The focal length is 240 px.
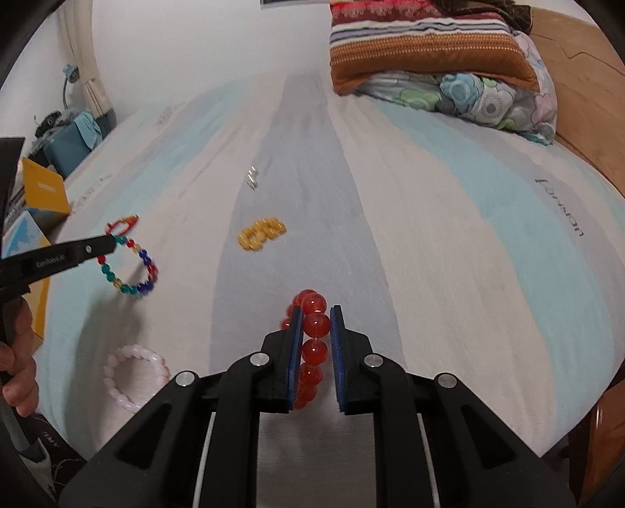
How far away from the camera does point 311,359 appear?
0.10 m

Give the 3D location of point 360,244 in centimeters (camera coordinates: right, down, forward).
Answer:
(3.9, -0.9, 22.3)

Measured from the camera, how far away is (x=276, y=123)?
505mm

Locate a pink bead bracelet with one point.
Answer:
(134, 376)

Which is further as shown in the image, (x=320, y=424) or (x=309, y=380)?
(x=320, y=424)

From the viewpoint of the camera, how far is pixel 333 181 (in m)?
0.30

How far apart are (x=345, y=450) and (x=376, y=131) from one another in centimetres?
49.9

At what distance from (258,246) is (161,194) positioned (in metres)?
0.24

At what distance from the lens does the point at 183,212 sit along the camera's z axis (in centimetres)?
27.6

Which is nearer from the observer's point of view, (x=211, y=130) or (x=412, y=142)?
(x=412, y=142)

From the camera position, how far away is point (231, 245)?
0.23m

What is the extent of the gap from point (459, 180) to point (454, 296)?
0.656 ft

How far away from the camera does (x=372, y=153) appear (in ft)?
1.15

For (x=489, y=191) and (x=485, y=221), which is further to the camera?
(x=489, y=191)

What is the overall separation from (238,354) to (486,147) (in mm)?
554

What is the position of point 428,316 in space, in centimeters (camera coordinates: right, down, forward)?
(8.5, 4.8, 17.0)

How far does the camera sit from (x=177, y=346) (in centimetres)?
16.3

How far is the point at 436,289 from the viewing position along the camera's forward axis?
0.18 metres

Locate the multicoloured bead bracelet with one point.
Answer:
(131, 269)
